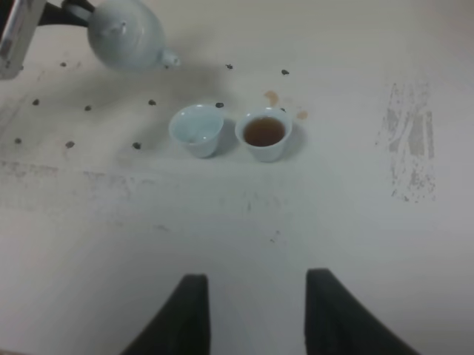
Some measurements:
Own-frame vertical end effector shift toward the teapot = up
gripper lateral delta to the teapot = left: 4.1 inches
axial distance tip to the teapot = 13.4 inches
